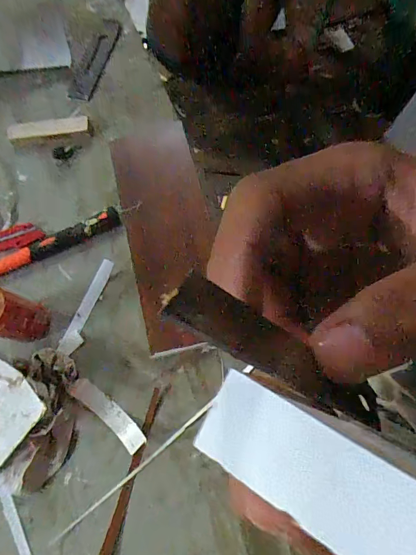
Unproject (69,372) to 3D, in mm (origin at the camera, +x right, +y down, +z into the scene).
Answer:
(-179, 123, 485)

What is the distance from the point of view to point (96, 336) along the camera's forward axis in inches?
20.25

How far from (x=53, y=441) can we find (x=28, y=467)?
1.59 inches

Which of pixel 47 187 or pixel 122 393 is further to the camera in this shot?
pixel 47 187

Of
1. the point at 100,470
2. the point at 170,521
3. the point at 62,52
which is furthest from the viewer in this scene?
the point at 62,52

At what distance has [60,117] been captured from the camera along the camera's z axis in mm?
599

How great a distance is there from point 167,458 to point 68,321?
0.22 m

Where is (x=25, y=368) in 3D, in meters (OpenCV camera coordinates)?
(-0.227, 0.113, 0.466)

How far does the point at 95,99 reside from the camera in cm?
63.7

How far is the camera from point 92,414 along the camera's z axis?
19.01 inches

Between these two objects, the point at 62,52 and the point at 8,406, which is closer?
the point at 8,406

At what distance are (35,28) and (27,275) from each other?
0.41 m

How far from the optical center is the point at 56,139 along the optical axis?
590 millimetres

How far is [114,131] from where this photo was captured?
602mm

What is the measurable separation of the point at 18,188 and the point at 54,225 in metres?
0.08

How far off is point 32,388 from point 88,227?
0.746 ft

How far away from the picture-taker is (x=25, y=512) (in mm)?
459

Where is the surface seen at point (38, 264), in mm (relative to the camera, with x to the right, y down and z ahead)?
(-245, -19, 540)

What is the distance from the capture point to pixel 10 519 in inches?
17.95

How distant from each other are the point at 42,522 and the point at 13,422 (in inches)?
5.04

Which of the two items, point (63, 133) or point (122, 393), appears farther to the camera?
point (63, 133)

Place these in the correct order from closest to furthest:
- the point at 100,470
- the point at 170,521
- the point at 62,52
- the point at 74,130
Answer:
the point at 170,521 → the point at 100,470 → the point at 74,130 → the point at 62,52

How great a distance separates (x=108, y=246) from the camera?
1.770 ft
